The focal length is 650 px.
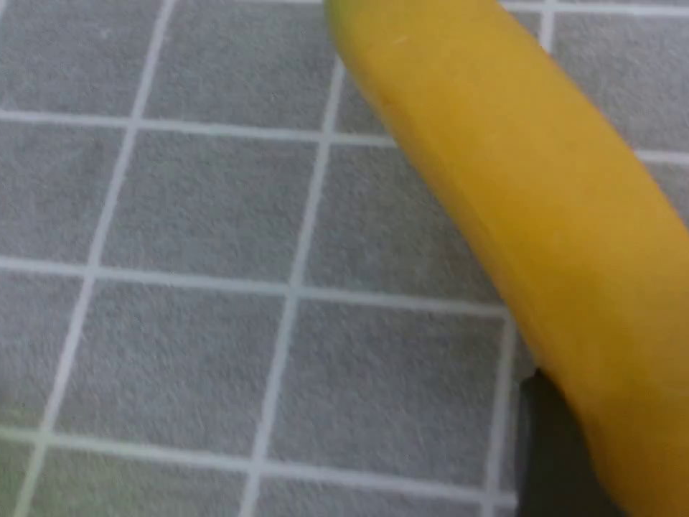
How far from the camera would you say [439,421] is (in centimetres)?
13.4

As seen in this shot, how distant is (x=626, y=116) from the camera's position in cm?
14.7

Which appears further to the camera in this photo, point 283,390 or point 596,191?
point 283,390

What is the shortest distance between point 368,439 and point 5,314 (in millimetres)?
94

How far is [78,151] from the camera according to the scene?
6.86 inches

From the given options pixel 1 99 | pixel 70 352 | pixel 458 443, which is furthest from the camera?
pixel 1 99

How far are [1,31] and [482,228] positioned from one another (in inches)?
6.35

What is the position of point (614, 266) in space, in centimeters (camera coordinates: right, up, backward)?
(3.7, -0.1, -8.8)

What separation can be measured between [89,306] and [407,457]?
84 millimetres

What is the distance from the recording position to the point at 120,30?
18.3 centimetres

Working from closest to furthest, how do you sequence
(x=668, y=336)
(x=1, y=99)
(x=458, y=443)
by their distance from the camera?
1. (x=668, y=336)
2. (x=458, y=443)
3. (x=1, y=99)

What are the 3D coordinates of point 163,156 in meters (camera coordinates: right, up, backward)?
(-0.045, 0.025, -0.168)

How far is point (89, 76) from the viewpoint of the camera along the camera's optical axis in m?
0.181

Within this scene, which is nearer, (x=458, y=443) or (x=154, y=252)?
(x=458, y=443)

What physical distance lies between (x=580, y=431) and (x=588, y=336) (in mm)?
15

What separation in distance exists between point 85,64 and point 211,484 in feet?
0.379

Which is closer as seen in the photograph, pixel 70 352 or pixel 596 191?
pixel 596 191

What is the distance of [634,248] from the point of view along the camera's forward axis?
0.088 metres

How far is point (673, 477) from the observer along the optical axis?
0.278 ft

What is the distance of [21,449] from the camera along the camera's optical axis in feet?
0.496

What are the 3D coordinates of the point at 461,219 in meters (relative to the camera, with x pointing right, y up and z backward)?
(0.019, 0.006, -0.102)

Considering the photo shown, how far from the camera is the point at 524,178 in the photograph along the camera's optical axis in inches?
3.66

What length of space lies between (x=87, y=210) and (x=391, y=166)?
7.7 cm
